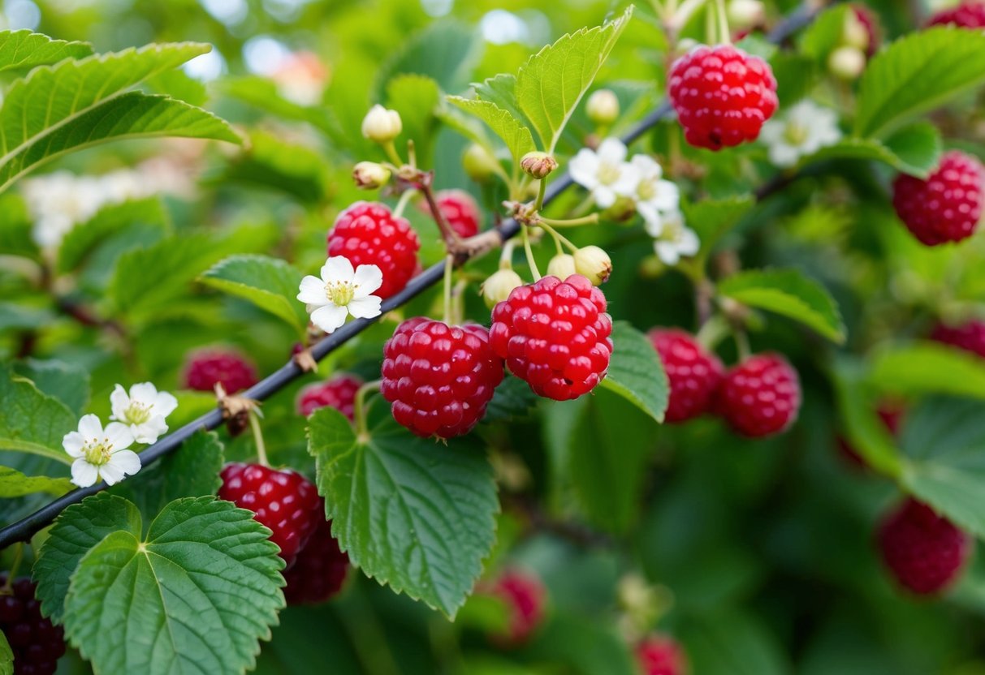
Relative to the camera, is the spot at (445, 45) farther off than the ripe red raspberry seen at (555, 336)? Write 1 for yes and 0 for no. 1
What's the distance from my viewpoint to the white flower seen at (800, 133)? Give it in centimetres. Maybe 26.4 centimetres.
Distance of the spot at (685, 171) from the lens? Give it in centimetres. The depth is 27.4 centimetres.
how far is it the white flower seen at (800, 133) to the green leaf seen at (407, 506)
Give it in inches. Just about 4.6 inches.
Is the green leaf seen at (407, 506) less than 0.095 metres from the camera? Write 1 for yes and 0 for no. 0
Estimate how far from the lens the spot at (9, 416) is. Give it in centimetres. 21.2 centimetres.
